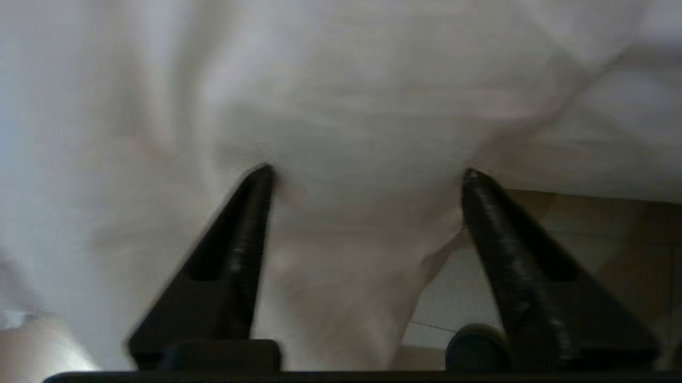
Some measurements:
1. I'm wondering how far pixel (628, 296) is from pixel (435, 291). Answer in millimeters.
307 millimeters
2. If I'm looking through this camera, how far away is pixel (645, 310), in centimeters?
54.2 centimeters
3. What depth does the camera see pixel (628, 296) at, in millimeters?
551 millimeters
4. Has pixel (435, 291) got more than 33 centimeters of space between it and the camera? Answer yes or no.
Yes
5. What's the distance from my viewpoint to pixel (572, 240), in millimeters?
578 millimeters
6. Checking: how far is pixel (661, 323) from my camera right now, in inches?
21.1 inches
